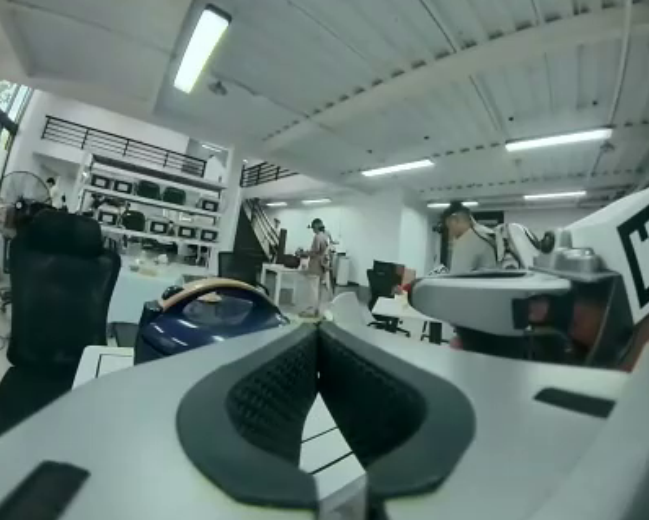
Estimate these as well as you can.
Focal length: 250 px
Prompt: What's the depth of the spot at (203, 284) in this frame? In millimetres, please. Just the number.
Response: 385

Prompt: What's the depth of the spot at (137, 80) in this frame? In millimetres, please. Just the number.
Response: 1940

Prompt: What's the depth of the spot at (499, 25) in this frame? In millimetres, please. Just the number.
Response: 1075

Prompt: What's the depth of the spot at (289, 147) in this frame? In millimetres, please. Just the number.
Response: 3938

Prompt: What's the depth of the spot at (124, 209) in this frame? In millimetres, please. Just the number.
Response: 2473

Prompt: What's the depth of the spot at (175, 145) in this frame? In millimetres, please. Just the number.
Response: 6481

